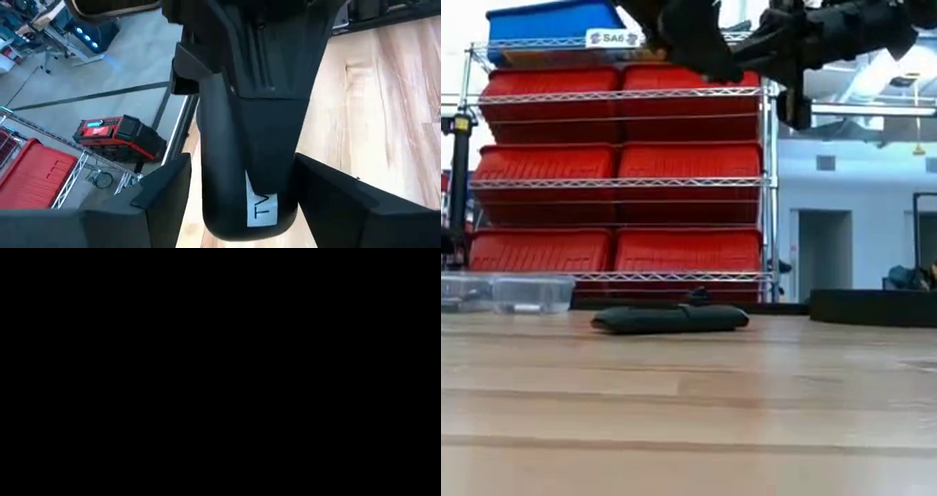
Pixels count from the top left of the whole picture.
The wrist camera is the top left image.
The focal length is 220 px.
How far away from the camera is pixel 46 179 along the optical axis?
1141mm

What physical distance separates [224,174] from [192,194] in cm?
38.1

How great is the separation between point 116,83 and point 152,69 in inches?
19.69

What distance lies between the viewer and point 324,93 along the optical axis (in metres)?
0.435

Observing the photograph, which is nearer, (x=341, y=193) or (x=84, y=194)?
(x=341, y=193)

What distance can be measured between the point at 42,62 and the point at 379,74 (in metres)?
4.608

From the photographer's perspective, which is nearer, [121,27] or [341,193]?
[341,193]

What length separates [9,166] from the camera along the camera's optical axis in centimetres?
111.3

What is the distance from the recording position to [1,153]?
1.184 m

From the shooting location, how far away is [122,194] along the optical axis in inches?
2.60

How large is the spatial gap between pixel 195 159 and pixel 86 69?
3392mm

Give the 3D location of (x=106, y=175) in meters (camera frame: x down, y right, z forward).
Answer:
(0.370, -0.861, 1.648)

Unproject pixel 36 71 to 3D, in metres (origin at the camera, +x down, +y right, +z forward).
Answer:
(-0.946, -3.243, 3.842)

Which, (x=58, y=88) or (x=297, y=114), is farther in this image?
(x=58, y=88)

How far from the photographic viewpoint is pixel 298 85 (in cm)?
8.2

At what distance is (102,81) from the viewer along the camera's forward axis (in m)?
2.771

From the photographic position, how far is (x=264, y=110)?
8.0 cm

